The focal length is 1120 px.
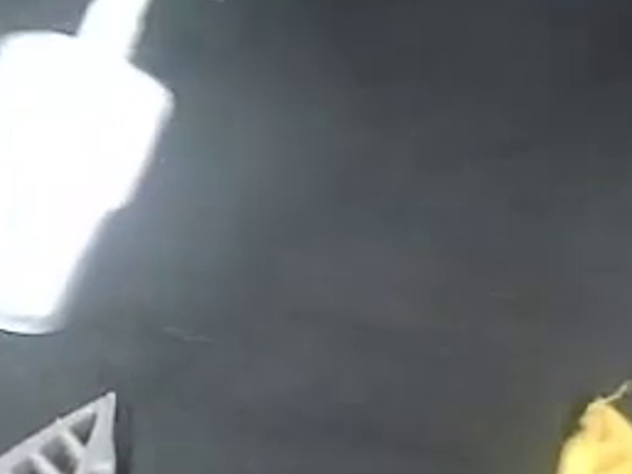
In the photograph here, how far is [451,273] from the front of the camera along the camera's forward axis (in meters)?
0.191

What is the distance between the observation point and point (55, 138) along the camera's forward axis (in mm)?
177

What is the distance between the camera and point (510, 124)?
18.1 cm

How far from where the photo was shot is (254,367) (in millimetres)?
197

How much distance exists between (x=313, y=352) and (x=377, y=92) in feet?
0.158

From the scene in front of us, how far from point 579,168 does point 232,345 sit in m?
0.065

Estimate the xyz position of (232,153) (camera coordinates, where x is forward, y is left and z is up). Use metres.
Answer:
(0.180, 0.014, 0.013)

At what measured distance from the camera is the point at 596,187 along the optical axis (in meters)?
0.187

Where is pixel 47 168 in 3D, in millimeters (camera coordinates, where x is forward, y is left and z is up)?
(179, 43, 11)

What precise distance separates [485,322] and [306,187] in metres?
0.040

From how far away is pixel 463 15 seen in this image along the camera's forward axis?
17.3cm

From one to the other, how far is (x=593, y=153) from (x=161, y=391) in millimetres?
84

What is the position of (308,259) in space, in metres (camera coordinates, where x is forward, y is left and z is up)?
(0.188, 0.001, -0.004)

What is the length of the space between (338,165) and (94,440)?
2.95 inches

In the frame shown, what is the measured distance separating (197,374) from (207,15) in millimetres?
64

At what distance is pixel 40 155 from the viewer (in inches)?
7.00

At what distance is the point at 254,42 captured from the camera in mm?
173

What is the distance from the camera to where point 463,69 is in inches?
6.96
